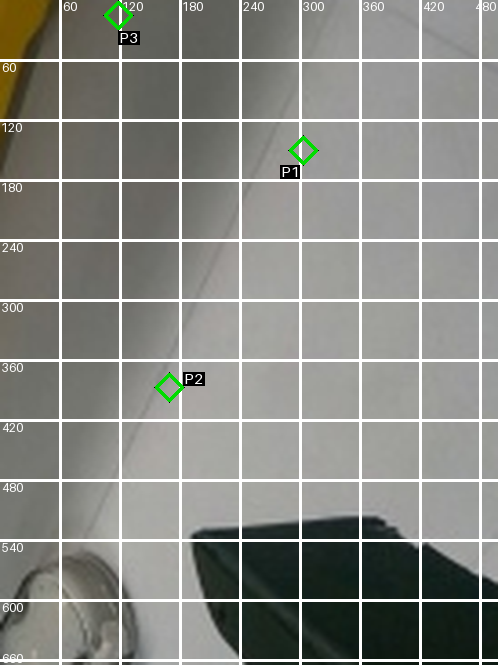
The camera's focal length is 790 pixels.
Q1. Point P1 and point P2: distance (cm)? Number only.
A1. 8.0

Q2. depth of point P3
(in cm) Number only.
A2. 21.6

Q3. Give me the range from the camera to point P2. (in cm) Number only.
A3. 22.6

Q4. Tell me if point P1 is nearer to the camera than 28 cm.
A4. yes

